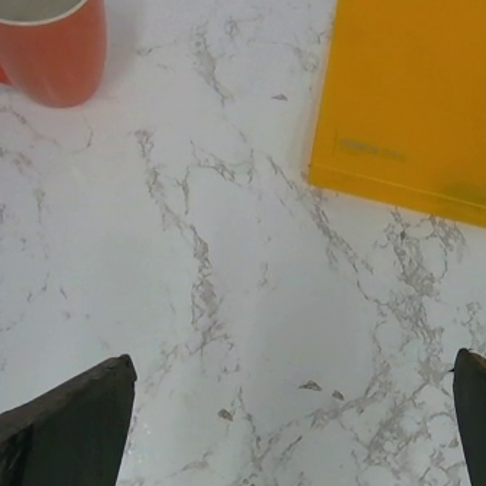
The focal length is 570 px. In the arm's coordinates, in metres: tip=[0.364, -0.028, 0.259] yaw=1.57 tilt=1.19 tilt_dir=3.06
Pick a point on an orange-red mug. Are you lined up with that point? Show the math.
Orange-red mug: pixel (31, 3)
Spot straight below the gripper: (227, 434)
Error right in the image ~ -0.141 m
Error up in the image ~ 0.269 m
Image right, in the arm's axes = (cos(yaw), sin(yaw)) = (cos(1.57), sin(1.57)) = (0.001, 1.000)
Image up, in the arm's axes = (-sin(yaw), cos(yaw)) = (-1.000, 0.001)
Move = error right * image right + error up * image up = -0.141 * (0.001, 1.000) + 0.269 * (-1.000, 0.001) = (-0.269, -0.141) m
New position = tip + move = (0.364, -0.028) + (-0.269, -0.141) = (0.095, -0.169) m
Distance to move = sqrt((-0.269)**2 + (-0.141)**2) = 0.304 m
Lined up (within 0.02 m)? 0.304 >= 0.02, so no
